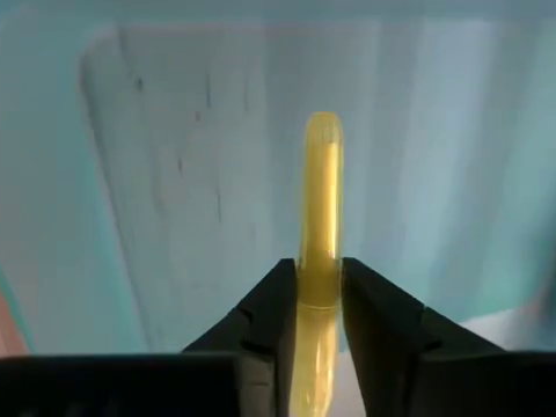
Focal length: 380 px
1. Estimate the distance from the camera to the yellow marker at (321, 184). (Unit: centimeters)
Approx. 9.1 centimetres.
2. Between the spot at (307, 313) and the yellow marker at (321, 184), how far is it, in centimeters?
Approx. 3.3 centimetres.
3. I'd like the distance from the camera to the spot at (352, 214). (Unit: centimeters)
Approx. 16.9 centimetres.
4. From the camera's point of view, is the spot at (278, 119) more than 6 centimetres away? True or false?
True.
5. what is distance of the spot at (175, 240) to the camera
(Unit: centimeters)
Approx. 15.1 centimetres.
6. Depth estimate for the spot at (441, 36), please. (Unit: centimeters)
Approx. 14.1 centimetres.
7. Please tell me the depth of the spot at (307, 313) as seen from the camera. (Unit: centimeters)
Approx. 9.6 centimetres.
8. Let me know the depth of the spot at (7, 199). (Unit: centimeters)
Approx. 12.7 centimetres.
